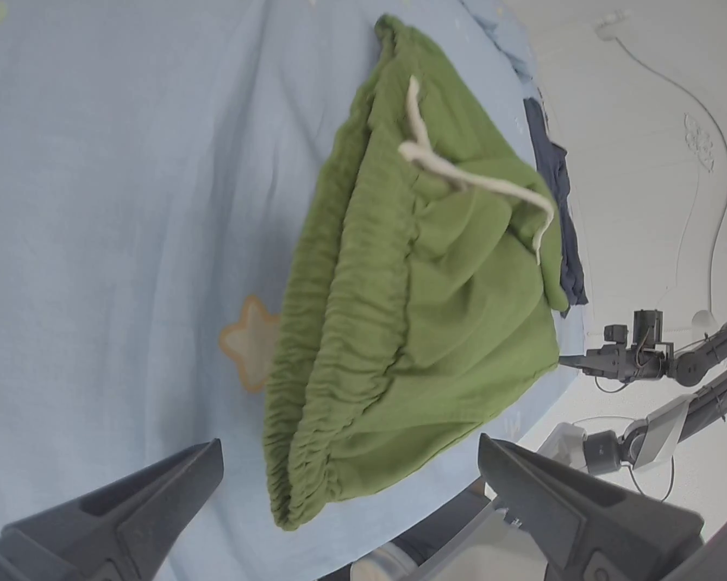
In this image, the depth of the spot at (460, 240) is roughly 5.1 in.
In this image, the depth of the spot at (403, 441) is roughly 5.0 in.
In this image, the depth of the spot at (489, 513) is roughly 8.6 in.
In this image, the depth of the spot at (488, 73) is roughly 17.0 in.
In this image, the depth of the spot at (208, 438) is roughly 3.5 in.
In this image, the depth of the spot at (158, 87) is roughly 3.4 in.
